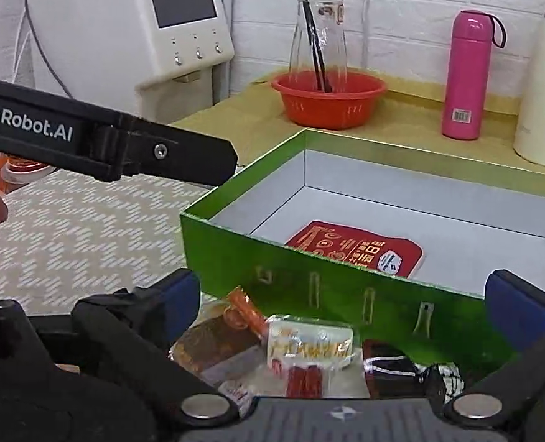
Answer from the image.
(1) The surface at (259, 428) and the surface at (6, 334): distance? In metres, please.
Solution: Roughly 0.054 metres in a straight line.
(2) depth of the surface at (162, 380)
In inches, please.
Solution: Roughly 2.7 inches from the viewpoint.
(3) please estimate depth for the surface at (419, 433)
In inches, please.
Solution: Close to 2.1 inches.
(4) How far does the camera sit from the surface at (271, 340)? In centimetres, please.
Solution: Its depth is about 29.3 centimetres.
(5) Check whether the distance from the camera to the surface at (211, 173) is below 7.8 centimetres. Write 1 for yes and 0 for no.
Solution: 0
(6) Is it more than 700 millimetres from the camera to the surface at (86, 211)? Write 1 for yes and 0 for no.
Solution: 0
